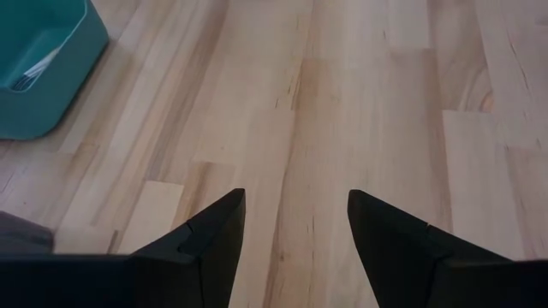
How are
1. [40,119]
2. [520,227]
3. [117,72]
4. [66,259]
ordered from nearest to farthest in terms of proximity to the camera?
[66,259] → [520,227] → [40,119] → [117,72]

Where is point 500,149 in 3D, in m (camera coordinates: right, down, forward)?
(0.194, -0.006, 0.237)

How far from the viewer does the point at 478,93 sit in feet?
0.86

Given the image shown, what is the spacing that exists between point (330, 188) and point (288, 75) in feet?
0.45

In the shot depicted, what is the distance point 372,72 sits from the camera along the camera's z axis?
0.29m

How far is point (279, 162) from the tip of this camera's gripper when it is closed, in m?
0.15

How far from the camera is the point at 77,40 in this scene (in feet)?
1.03

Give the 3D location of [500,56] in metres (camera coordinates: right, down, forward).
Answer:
(0.228, -0.101, 0.278)

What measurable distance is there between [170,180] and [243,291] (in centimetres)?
12.3

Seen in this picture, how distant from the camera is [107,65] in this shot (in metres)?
0.35

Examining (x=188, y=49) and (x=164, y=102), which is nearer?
(x=164, y=102)

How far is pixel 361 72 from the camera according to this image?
293 mm

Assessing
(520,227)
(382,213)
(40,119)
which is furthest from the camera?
(40,119)

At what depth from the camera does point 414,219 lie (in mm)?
77

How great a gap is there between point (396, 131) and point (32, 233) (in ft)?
1.09

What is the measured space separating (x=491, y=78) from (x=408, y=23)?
107 millimetres

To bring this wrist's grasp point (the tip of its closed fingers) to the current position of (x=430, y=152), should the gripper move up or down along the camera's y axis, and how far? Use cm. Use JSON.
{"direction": "up", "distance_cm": 2.3}

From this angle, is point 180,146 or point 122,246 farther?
point 180,146

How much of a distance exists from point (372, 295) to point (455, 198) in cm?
10.4

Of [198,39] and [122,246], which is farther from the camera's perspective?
[198,39]

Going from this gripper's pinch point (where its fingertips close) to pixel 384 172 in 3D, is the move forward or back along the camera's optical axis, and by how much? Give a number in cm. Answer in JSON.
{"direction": "forward", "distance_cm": 13.2}

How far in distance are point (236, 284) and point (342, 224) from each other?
0.319 feet

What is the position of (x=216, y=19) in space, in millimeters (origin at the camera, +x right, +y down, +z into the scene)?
(-78, -181, 363)

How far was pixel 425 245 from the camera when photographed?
63mm

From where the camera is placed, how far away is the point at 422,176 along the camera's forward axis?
0.772 ft

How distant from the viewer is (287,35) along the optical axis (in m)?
0.33

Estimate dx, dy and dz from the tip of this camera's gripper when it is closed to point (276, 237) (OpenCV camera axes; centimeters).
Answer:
(-0.9, 4.8, 12.0)
